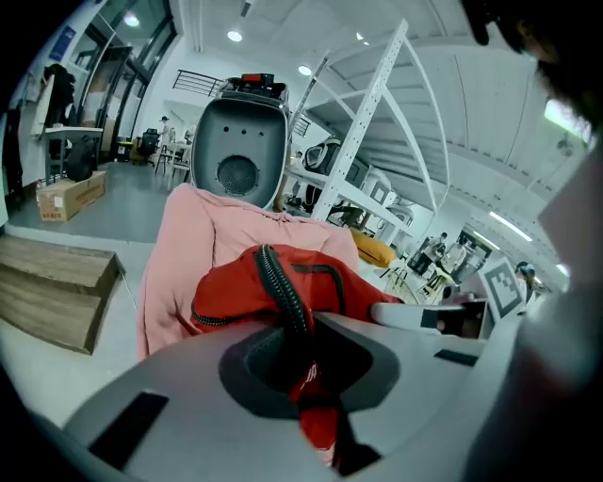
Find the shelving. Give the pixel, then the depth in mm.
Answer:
[362,131], 377 mm

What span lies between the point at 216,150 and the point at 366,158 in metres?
0.69

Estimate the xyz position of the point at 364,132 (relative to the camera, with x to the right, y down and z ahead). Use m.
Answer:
(0.206, -0.364, 0.382)

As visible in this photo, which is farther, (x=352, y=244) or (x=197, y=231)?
(x=352, y=244)

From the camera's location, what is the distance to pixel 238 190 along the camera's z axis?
475 mm

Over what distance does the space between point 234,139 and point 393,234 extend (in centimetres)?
227.7

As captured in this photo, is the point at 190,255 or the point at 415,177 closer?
the point at 190,255

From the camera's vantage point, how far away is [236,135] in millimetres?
419

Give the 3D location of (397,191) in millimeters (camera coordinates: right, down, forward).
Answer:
(1240, -651, 1597)

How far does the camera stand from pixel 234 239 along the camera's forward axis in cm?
35.6

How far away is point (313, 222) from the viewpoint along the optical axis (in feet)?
1.53

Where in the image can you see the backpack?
[227, 293]

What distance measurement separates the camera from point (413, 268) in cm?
365.4

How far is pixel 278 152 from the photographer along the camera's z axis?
1.517 ft

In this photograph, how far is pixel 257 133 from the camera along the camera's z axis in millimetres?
444

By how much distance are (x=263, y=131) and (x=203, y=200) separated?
1.139 feet

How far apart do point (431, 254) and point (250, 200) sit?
4.90 m

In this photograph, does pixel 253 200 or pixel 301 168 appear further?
pixel 301 168

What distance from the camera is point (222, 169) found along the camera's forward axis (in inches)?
17.10
